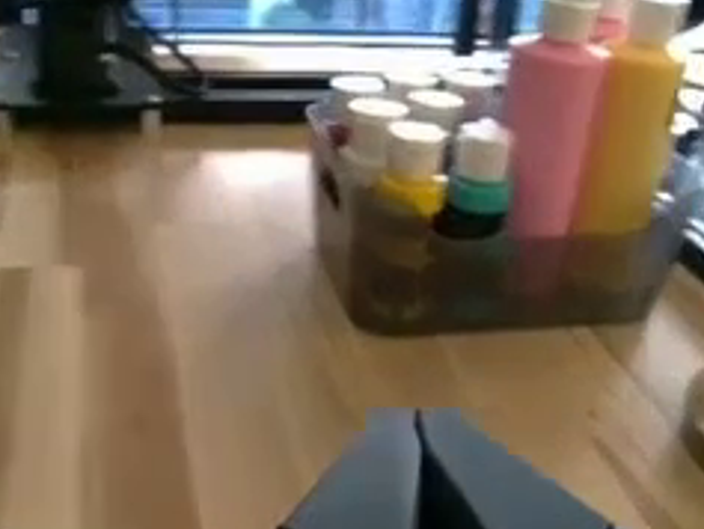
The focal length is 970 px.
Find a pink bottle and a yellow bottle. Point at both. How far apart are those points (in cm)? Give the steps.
Pink bottle: pixel (551, 87), depth ~ 47.9 cm
Yellow bottle: pixel (631, 147), depth ~ 49.9 cm
Difference in the image plane ~ 5.3 cm
Depth difference = 49.9 - 47.9 = 2.0 cm
Distance = sqrt(difference in the image plane**2 + depth difference**2) = sqrt(5.3**2 + 2.0**2) = 5.7 cm
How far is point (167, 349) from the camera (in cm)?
47.2
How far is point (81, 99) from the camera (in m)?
0.709
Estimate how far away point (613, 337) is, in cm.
51.5
